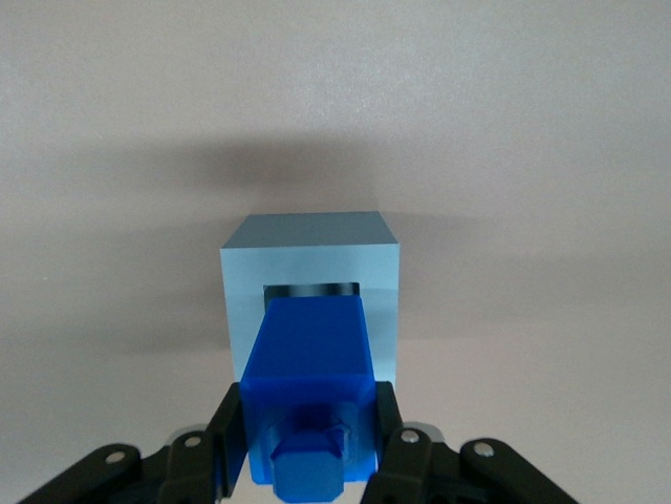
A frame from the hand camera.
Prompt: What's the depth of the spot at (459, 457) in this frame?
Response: 0.104 metres.

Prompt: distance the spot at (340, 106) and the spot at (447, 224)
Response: 0.107 metres.

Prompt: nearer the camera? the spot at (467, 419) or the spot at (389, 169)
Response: The spot at (389, 169).

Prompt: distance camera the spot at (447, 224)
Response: 0.280 metres.

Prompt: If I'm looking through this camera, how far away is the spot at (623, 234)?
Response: 0.287 metres.

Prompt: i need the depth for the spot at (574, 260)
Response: 0.292 metres.

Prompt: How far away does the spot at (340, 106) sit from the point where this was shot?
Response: 0.255 metres.

